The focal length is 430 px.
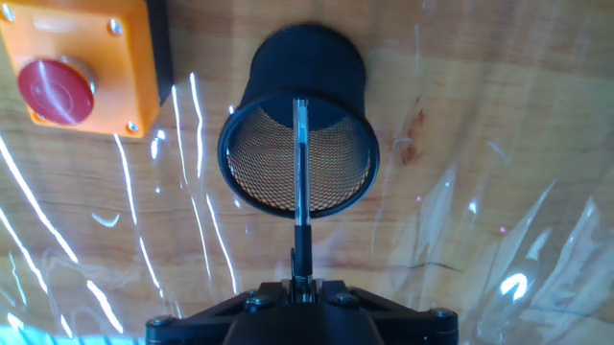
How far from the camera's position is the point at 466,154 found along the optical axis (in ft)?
1.094

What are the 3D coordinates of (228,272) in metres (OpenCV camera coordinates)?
(-0.085, 0.109, 0.453)

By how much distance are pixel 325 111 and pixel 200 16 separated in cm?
10.5

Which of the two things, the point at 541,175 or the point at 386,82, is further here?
the point at 541,175

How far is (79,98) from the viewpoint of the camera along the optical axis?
23.1 centimetres

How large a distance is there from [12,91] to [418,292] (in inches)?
15.90

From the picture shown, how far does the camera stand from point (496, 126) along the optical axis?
1.037ft

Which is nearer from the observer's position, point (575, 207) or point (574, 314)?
point (575, 207)

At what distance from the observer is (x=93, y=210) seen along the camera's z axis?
408 mm

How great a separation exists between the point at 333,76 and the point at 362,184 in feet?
0.203

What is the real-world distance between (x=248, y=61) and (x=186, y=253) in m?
0.227

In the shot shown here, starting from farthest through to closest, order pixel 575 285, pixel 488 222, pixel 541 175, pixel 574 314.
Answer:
pixel 574 314, pixel 575 285, pixel 488 222, pixel 541 175

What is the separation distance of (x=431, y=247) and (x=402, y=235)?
0.032 meters

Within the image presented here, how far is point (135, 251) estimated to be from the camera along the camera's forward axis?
442 millimetres

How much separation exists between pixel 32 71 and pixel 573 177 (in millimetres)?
372

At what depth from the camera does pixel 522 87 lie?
29.5 cm

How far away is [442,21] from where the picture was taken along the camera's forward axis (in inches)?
10.71

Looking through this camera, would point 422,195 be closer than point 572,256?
Yes

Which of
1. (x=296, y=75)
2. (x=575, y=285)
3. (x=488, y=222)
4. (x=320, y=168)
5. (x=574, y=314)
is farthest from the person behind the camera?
(x=574, y=314)

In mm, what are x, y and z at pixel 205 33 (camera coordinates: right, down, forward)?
(-69, -90, 289)

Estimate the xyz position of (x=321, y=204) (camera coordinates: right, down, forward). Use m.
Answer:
(0.007, 0.022, 0.260)

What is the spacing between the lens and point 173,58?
0.990ft

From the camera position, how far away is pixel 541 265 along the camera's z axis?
408 millimetres
